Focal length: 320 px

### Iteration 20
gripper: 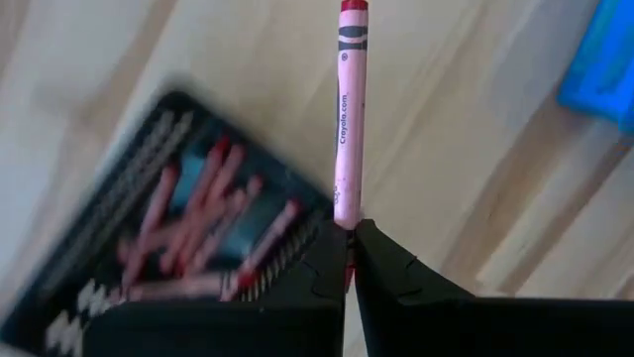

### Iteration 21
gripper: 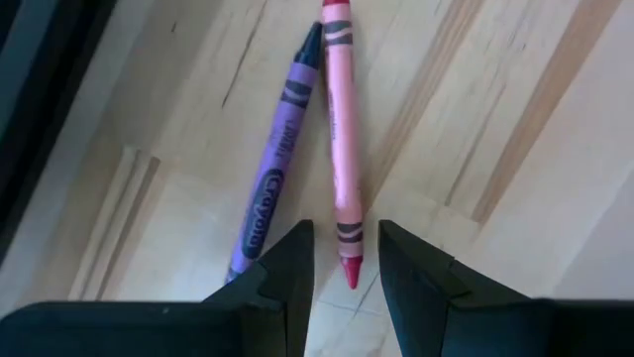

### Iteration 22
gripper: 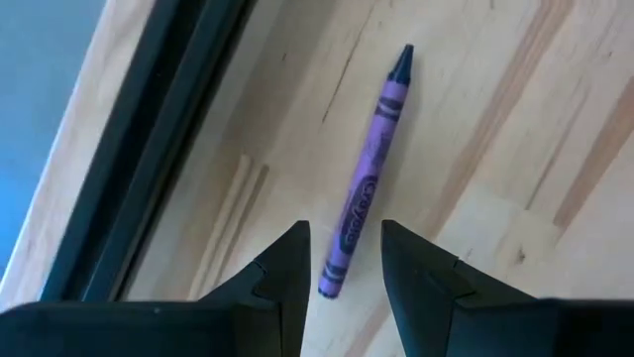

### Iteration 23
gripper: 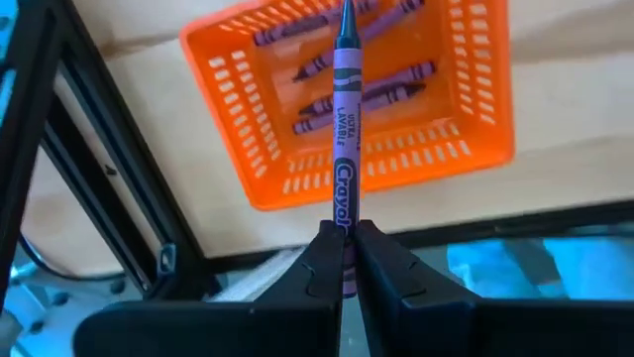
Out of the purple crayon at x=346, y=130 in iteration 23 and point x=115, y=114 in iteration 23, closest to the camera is the purple crayon at x=346, y=130 in iteration 23.
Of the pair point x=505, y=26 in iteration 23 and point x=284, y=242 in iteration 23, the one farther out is point x=284, y=242 in iteration 23.
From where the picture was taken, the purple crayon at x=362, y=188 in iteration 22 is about 113 millimeters away.
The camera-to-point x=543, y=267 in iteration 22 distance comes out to 121 millimeters.
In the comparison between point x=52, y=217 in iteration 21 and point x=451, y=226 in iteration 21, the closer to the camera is point x=52, y=217 in iteration 21.
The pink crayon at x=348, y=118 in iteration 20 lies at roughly 90 millimeters from the camera.
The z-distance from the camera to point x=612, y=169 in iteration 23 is 229 millimeters.
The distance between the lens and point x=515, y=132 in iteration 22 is 112 millimeters.
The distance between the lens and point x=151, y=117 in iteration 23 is 248 millimeters.
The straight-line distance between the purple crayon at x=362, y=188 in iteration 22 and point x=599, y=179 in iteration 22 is 87 millimeters.
